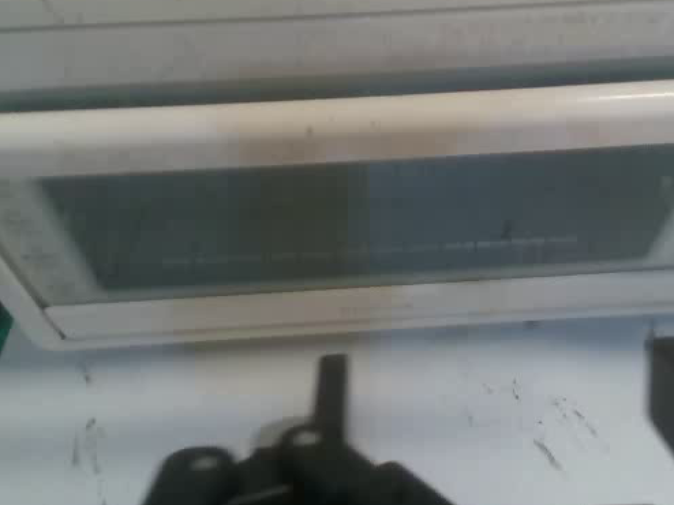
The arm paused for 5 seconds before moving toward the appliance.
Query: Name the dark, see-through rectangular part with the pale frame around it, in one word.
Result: Window
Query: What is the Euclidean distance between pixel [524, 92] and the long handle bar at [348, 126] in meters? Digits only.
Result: 0.065
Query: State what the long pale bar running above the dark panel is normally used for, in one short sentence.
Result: It is normally used as a handle to pull the door open.
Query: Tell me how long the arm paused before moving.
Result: 5 seconds
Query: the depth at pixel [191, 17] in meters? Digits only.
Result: 0.308
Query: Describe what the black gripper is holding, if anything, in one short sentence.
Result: The gripper does not appear to be holding anything.
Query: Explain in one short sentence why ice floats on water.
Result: Ice floats because it is less dense than liquid water.
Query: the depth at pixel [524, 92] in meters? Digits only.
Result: 0.295
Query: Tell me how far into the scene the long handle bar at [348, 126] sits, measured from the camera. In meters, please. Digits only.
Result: 0.288
